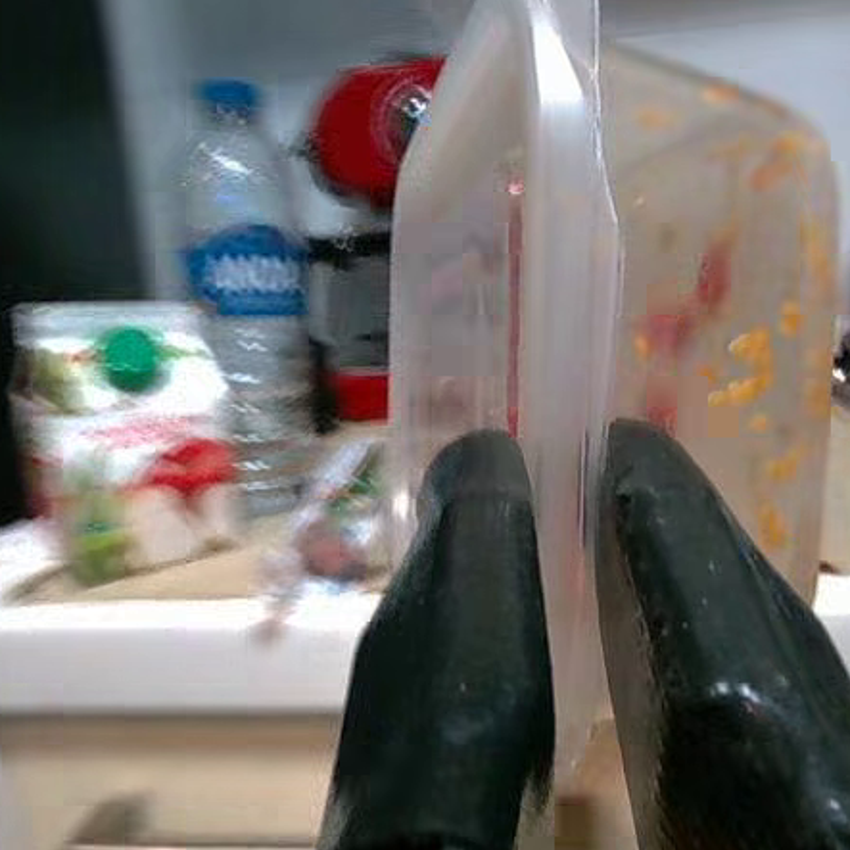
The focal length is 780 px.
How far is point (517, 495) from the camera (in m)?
0.078
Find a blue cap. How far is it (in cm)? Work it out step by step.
Location: (221, 94)
Edge pixels: (200, 96), (258, 96)
Span in pixels = 258 − 200 = 58 px
Real span ≈ 2.7 cm
Distance from the camera = focal length × real span / span in pixels = 780 × 2.7 / 58 = 36.3 cm
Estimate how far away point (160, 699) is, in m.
0.273
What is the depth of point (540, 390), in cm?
9.3
